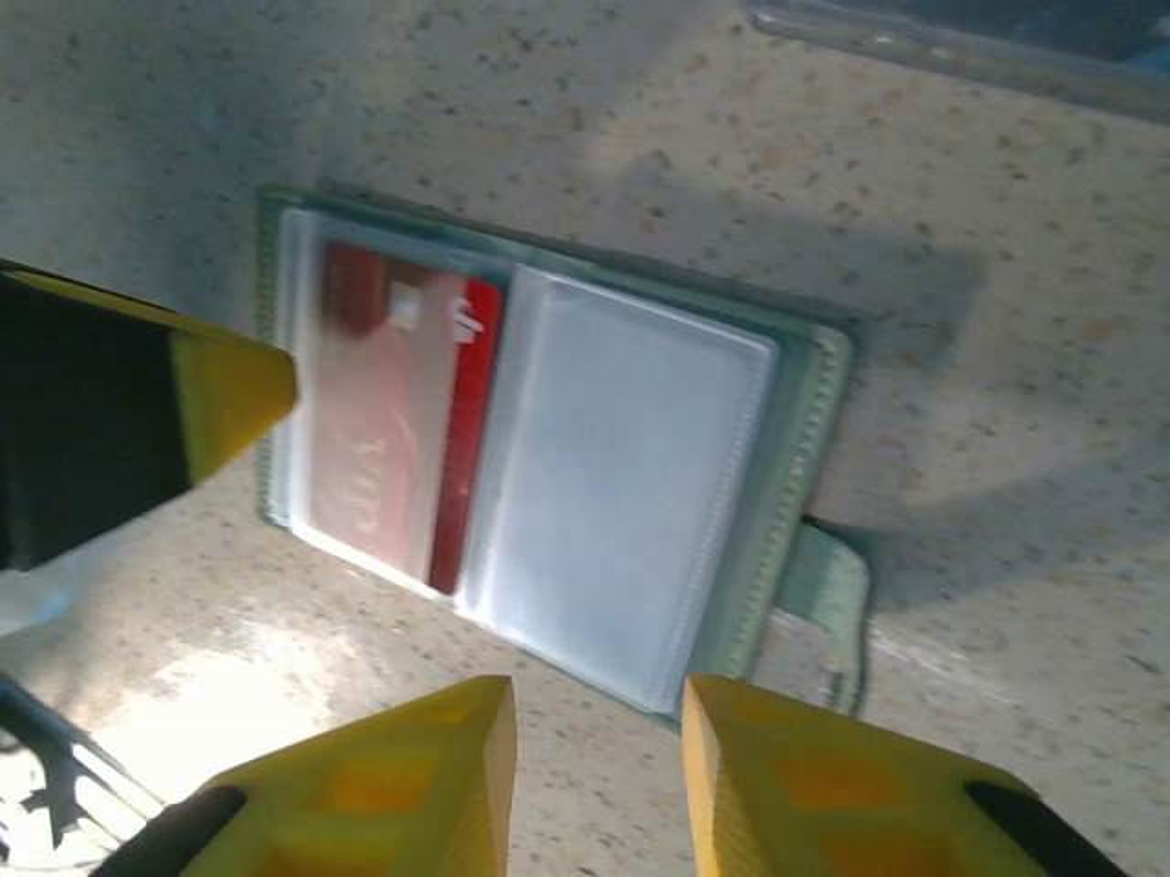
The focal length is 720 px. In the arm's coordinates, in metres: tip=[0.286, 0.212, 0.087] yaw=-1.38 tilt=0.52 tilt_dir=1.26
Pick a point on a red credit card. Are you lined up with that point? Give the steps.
Red credit card: at (399, 369)
Where the gripper would land: (741, 542)
Gap right in the image: about -0.088 m
Gap up in the image: about 0.034 m
Image right, in the arm's axes = (cos(yaw), sin(yaw)) = (cos(-1.38), sin(-1.38)) = (0.190, -0.982)
Image up, in the arm's axes = (-sin(yaw), cos(yaw)) = (0.982, 0.190)
Move = gap right * image right + gap up * image up = -0.088 * (0.190, -0.982) + 0.034 * (0.982, 0.190) = (0.017, 0.093) m
Target = tip + move = (0.286, 0.212) + (0.017, 0.093) = (0.303, 0.305) m
Distance to move = sqrt(0.017^2 + 0.093^2) = 0.095 m
Lined up (within 0.02 m)? 0.095 >= 0.02, so no
